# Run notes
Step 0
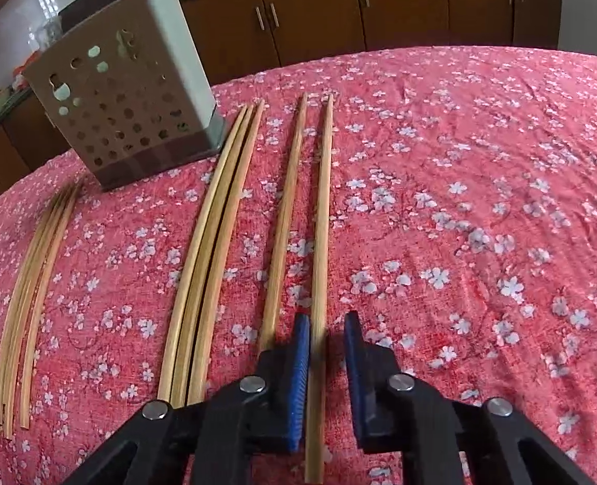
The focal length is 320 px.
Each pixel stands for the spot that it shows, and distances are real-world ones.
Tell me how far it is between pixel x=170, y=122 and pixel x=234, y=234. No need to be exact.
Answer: 0.11m
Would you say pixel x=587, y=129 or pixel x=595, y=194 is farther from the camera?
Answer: pixel x=587, y=129
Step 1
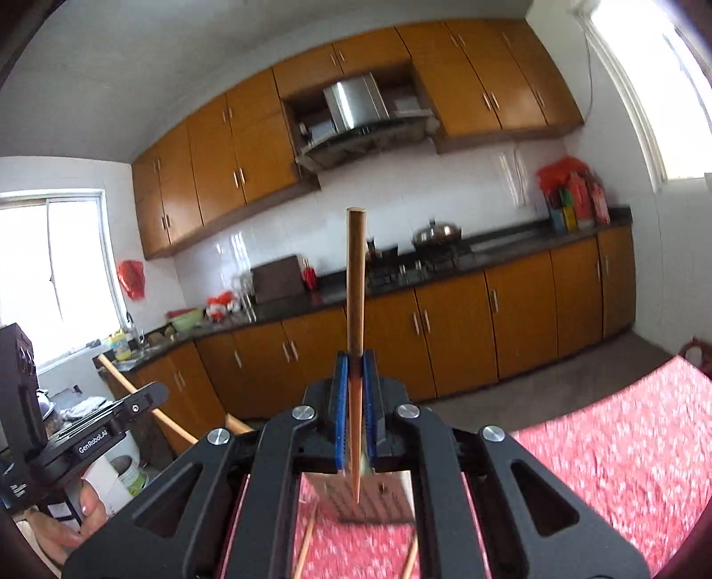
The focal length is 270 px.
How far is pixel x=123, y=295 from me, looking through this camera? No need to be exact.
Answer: 1.62m
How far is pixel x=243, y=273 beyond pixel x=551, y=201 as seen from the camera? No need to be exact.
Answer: 0.53m
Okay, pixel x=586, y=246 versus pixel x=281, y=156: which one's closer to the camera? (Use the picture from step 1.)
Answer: pixel x=586, y=246
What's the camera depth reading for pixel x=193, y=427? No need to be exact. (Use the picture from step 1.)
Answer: 1.43m
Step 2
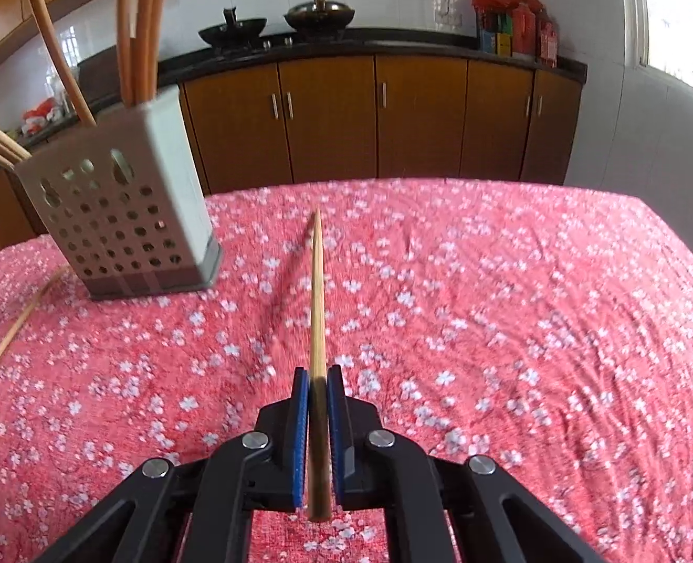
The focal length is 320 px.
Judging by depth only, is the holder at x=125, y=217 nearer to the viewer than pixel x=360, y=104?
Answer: yep
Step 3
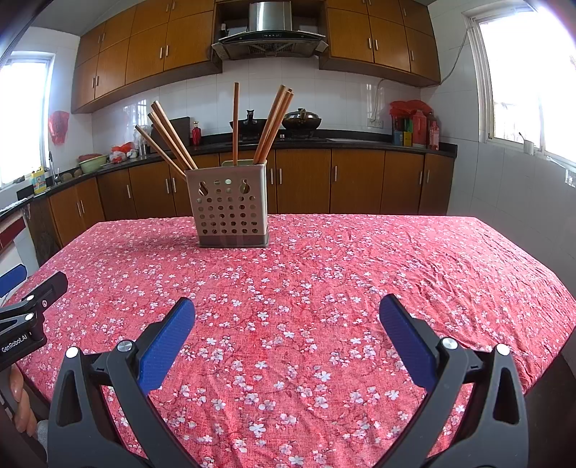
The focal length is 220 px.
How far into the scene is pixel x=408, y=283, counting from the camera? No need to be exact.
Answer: 0.28m
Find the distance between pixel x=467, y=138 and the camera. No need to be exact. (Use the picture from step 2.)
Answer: 1.33m
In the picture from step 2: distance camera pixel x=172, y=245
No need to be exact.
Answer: 0.20m
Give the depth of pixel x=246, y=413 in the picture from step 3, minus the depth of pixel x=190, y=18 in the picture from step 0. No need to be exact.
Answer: -0.87m
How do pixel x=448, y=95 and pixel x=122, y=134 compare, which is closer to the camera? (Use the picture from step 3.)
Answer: pixel x=448, y=95
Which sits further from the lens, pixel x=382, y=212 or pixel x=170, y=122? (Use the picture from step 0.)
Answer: pixel x=170, y=122
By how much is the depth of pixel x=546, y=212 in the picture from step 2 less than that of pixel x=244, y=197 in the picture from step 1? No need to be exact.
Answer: 1.31m
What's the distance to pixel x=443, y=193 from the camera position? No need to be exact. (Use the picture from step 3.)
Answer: 1.59m
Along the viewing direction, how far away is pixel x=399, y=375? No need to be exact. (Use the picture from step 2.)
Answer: 0.17m
